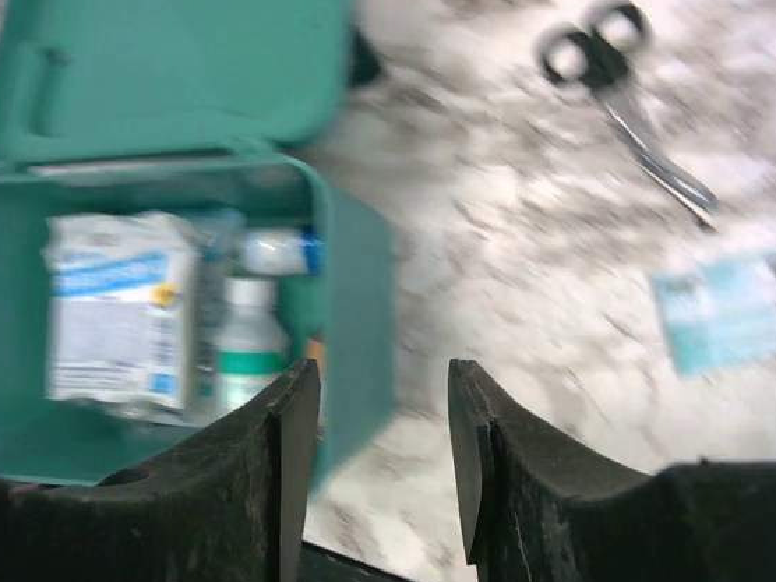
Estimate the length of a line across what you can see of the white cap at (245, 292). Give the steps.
Actual size ≈ 3.0 cm
Edge pixels: (225, 292), (275, 292)
Size in the image = 275 - 225 = 50 px
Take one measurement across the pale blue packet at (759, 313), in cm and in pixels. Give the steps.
Actual size ≈ 5.8 cm
Edge pixels: (747, 252), (768, 354)
Size in the image = sqrt((768 - 747)^2 + (354 - 252)^2) = 104 px
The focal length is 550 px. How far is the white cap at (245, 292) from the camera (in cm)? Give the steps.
Depth = focal length * actual size / size in the image = 550 * 3.0 / 50 = 33.0 cm
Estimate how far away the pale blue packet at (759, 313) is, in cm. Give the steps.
Depth = focal length * actual size / size in the image = 550 * 5.8 / 104 = 30.7 cm
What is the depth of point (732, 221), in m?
0.308
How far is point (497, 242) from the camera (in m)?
0.340
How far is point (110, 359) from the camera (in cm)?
31.8
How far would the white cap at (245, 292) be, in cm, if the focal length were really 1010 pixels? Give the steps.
Depth = focal length * actual size / size in the image = 1010 * 3.0 / 50 = 60.6 cm
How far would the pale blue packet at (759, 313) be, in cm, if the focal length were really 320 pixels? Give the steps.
Depth = focal length * actual size / size in the image = 320 * 5.8 / 104 = 17.8 cm
